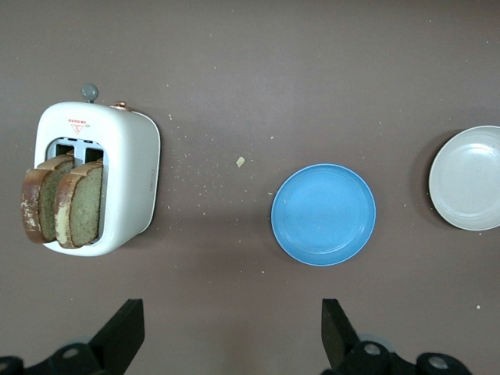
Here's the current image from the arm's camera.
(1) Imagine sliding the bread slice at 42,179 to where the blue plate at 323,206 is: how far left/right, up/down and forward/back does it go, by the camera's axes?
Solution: Right: 39.1 centimetres, down: 4.5 centimetres and forward: 22.8 centimetres.
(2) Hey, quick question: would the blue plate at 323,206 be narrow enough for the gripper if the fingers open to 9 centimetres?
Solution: No.
